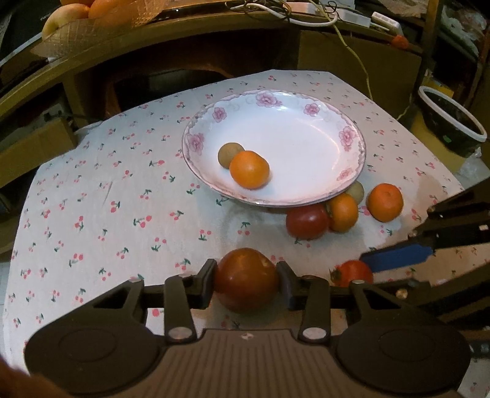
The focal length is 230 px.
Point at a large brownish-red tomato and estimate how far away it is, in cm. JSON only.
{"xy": [246, 278], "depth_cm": 12.8}
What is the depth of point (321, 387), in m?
0.037
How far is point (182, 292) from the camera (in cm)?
8.7
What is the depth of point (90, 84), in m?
0.274
